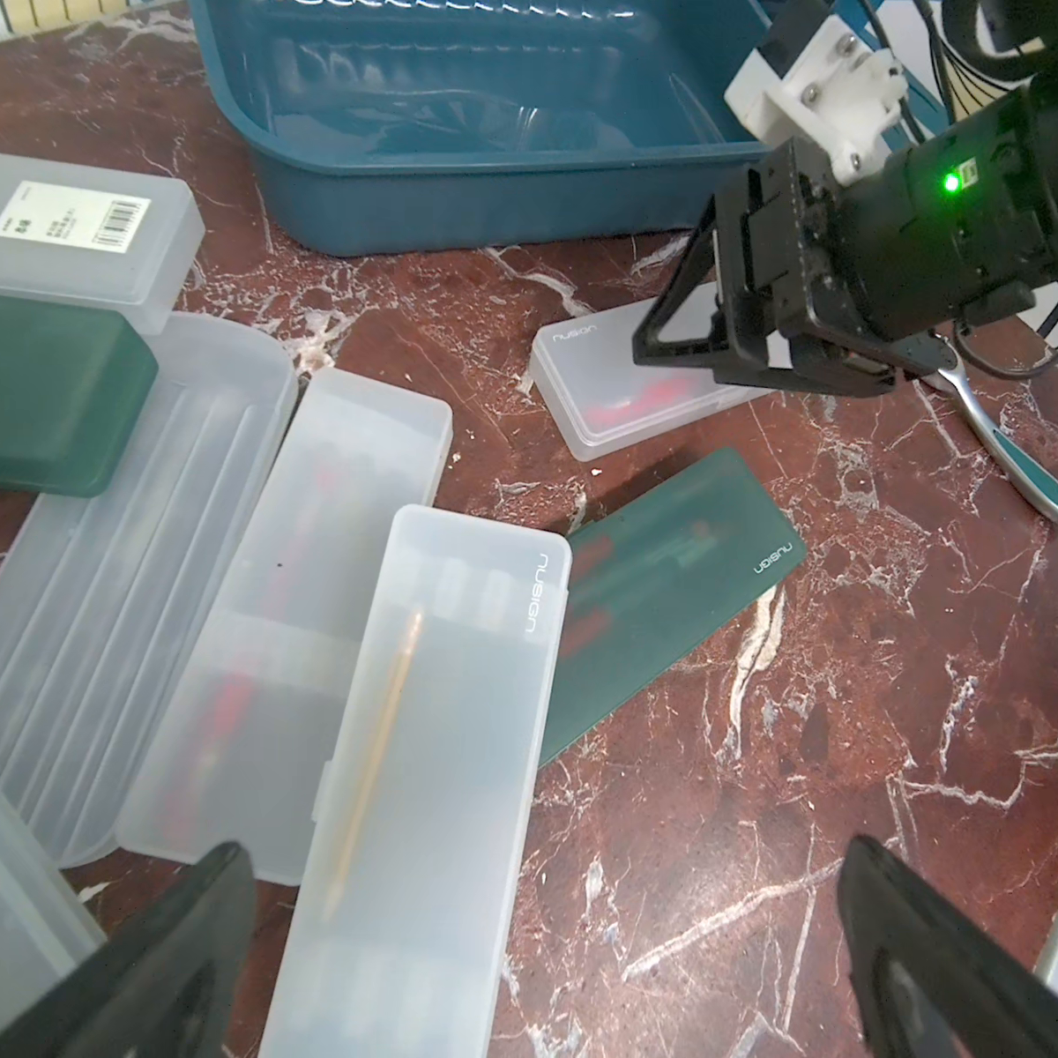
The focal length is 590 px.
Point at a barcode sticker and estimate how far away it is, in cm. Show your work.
Pixel: (55, 214)
Edge pixels: (5, 207), (138, 226)
Span in the image = √((138 - 5)² + (226 - 207)²) = 134 px
Real span ≈ 5.6 cm
Distance = focal length · real span / span in the image = 590 · 5.6 / 134 = 24.7 cm
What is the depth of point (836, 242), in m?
0.217
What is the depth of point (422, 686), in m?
0.214
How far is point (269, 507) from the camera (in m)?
0.253
